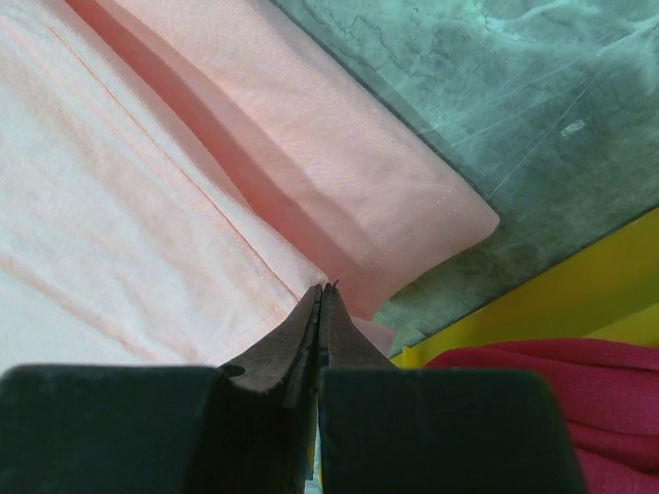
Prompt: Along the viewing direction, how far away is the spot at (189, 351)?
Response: Approx. 23.7 centimetres.

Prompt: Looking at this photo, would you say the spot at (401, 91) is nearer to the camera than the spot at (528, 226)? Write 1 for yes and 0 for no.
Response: 1

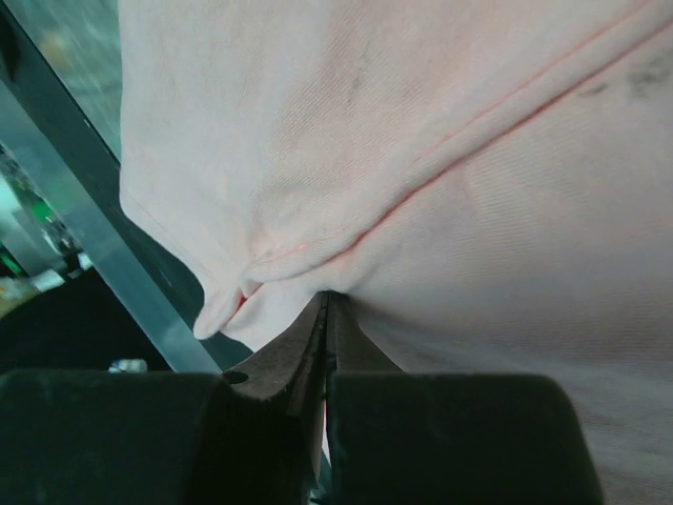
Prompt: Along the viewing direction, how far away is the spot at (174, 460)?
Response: Approx. 3.0 centimetres.

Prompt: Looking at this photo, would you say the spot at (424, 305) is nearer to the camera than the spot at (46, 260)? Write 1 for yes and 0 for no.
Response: 1

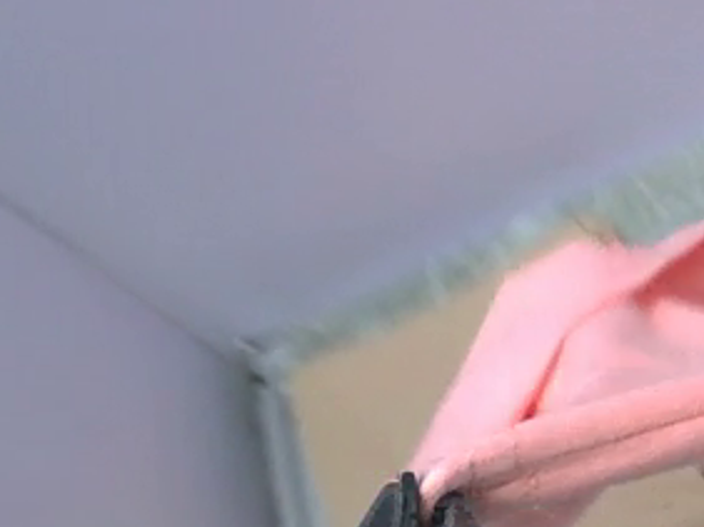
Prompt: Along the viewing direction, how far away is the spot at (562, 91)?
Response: Approx. 55.7 centimetres.

